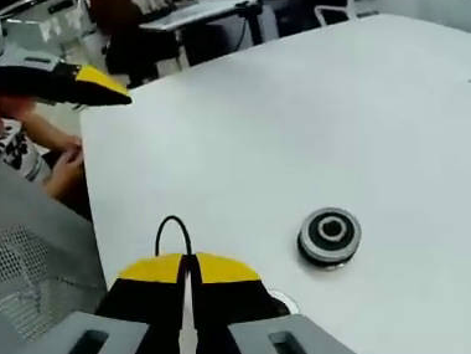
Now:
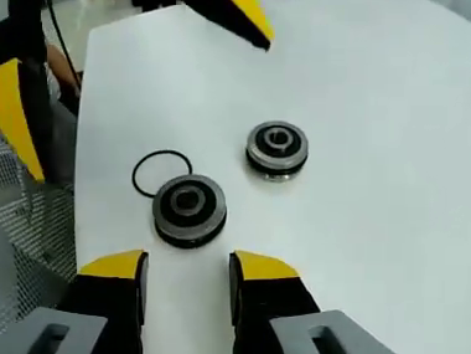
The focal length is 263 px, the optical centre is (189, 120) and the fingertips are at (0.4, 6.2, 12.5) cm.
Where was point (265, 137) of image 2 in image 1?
[319, 229]
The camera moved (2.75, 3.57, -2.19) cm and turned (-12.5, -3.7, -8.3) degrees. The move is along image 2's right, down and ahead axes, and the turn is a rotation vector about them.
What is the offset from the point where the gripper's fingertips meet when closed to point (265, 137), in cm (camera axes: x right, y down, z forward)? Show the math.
Same point in image 1: (319, 229)
Lens distortion: too large to triangulate
Depth by eye ≈ 16.7 cm
Right of the camera ≈ 5.0 cm
Down from the camera ≈ 1.1 cm
Offset = (right, down, depth) − fingertips = (5.0, 1.1, 16.7) − (0.4, 6.2, 12.5) = (4.6, -5.1, 4.2) cm
Between the fingers? no
